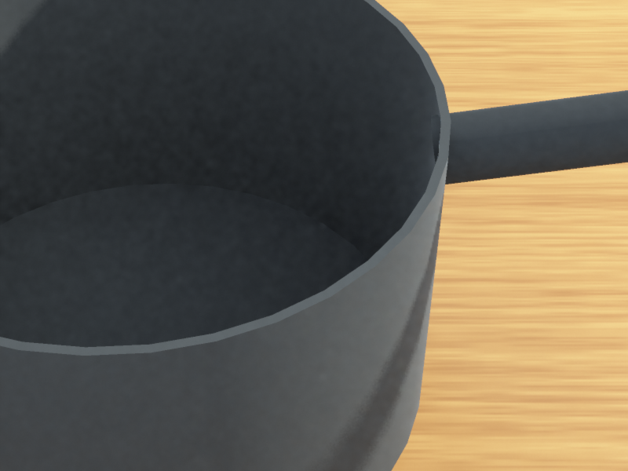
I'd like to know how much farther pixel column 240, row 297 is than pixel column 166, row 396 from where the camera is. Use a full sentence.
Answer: The depth of pixel column 240, row 297 exceeds that of pixel column 166, row 396 by 156 mm.
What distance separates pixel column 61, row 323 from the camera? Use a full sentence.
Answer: The distance from the camera to pixel column 61, row 323 is 572 mm.
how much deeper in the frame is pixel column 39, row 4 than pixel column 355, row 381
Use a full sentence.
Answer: Subtracting the depth of pixel column 355, row 381 from that of pixel column 39, row 4 gives 96 mm.
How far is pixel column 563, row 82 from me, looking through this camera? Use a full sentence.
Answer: Seen from the camera, pixel column 563, row 82 lies at a depth of 684 mm.
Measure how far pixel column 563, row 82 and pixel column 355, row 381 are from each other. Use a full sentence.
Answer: From pixel column 563, row 82 to pixel column 355, row 381 it is 263 mm.
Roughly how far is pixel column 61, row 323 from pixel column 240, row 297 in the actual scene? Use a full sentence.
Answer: The vector from pixel column 61, row 323 to pixel column 240, row 297 has a length of 66 mm.
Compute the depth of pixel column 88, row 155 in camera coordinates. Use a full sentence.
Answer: From the lens, pixel column 88, row 155 is about 613 mm away.
